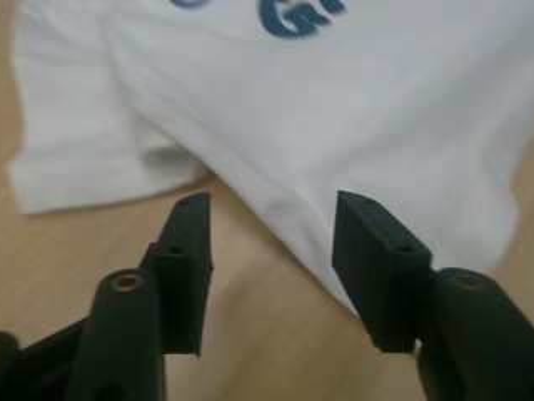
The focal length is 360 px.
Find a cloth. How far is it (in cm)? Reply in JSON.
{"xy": [386, 99], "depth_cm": 17.2}
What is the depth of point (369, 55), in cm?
18.3
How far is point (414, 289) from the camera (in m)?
0.072
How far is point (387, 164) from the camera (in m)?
0.160
